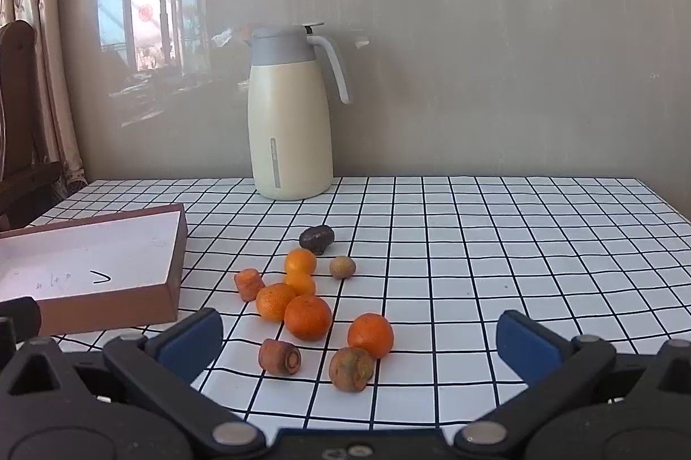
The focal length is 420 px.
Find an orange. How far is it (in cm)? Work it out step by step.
Location: (370, 333)
Edges: (350, 324), (393, 343)
Size in pixels = √((393 - 350)² + (343 - 324)²) = 47 px
Real size ≈ 3.8 cm
Distance = focal length × real size / size in pixels = 420 × 3.8 / 47 = 34.0 cm
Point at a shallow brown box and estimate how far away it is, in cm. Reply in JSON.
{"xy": [108, 272], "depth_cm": 46.1}
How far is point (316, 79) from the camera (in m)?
0.611
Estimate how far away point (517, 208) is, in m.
0.593
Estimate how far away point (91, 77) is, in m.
0.743
